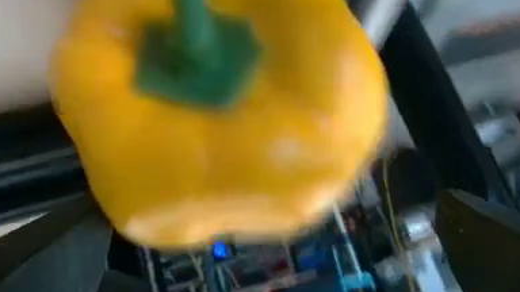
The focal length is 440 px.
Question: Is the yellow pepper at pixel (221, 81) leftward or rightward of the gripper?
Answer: left

